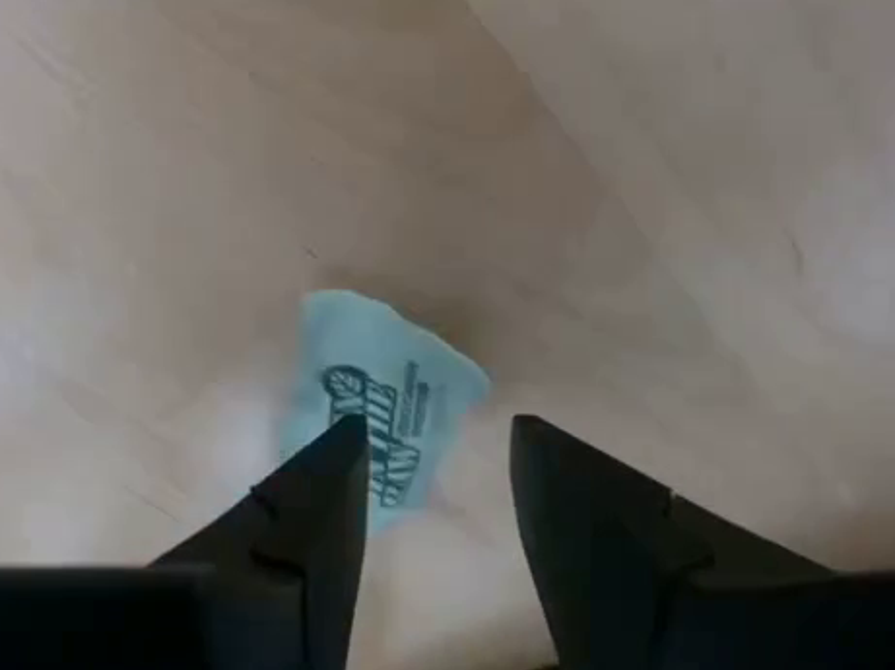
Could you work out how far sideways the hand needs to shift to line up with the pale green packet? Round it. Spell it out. left by one centimetre
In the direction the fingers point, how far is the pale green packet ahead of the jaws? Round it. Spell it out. two centimetres
